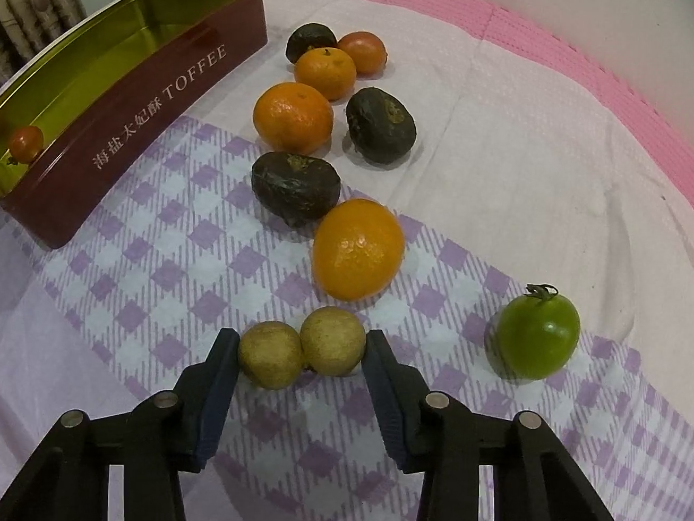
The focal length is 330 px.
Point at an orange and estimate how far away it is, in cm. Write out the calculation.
Location: (358, 243)
Endpoints: (348, 301), (367, 199)
Size in the image = sqrt((367 - 348)**2 + (301 - 199)**2) = 104 px
Actual size ~ 3.5 cm
Distance = focal length * actual size / size in the image = 330 * 3.5 / 104 = 11.1 cm
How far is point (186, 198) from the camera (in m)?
0.15
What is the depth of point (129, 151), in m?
0.16
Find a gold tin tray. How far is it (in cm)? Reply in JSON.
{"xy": [122, 75], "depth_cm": 13.5}
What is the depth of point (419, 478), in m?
0.09
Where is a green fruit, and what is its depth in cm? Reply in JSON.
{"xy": [538, 327], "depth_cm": 8.9}
